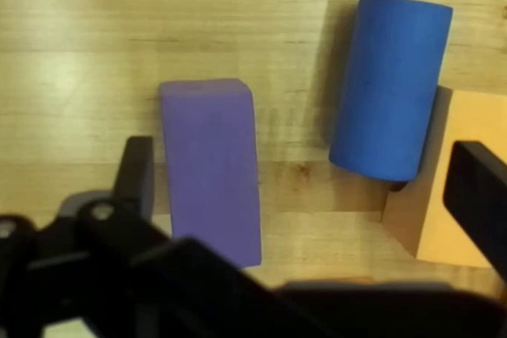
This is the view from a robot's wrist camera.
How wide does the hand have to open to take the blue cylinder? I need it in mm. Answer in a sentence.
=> The physical width of the blue cylinder comes out to 37 mm.
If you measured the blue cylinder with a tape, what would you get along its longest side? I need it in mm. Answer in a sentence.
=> The longest visible dimension of the blue cylinder is 73 mm.
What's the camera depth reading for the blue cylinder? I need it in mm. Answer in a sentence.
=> The depth of the blue cylinder is 216 mm.
